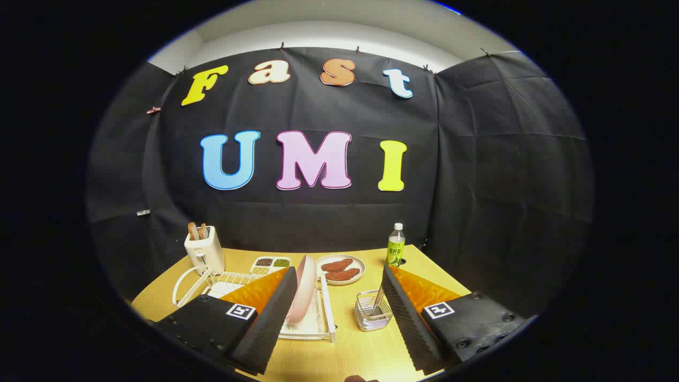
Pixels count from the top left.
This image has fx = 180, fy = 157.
Question: Who is nearer to the camera, the white dish rack located at x=220, y=280 or the divided tray located at x=270, y=263?
Answer: white dish rack

Question: Estimate how far from the lens the surface at x=331, y=248 is. (Unit: centimetres) Number only.
Answer: 87.0

Question: Say how far the divided tray located at x=270, y=263 is from the white dish rack located at x=220, y=280. (Unit: centimetres) Number only.
Answer: 23.2

Question: Let me check the distance from the surface at x=332, y=211 to the surface at x=251, y=232. (Unit: centimetres) Number only.
Answer: 43.2

